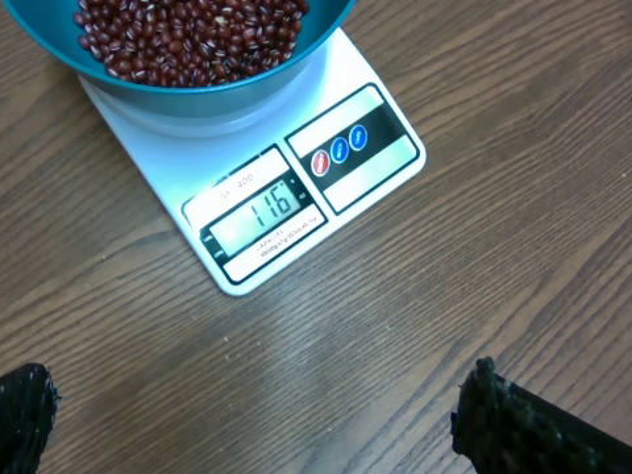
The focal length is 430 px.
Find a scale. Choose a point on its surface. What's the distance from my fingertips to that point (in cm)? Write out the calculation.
Where the fingertips would meet: at (259, 389), depth ≈ 9.5 cm
Scale: at (266, 173), depth ≈ 24.9 cm
Ahead = object depth − fingertip depth = 24.9 − 9.5 = 15.4 cm
Right of the fingertips ≈ 0.3 cm
Down from the fingertips ≈ -7.1 cm
Total distance = √(ahead² + right² + down²) = √(15.4² + 0.3² + (-7.1)²) = 17.0 cm
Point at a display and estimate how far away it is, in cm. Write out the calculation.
Location: (271, 204)
Edges: (219, 243), (292, 192)
Apparent span = √((292 − 219)² + (243 − 192)²) = 89 px
Actual span ≈ 5.1 cm
Distance = focal length × actual span / apparent span = 430 × 5.1 / 89 = 24.6 cm
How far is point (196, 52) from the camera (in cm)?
22.7
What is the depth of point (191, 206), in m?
0.24
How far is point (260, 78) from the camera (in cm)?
16.8
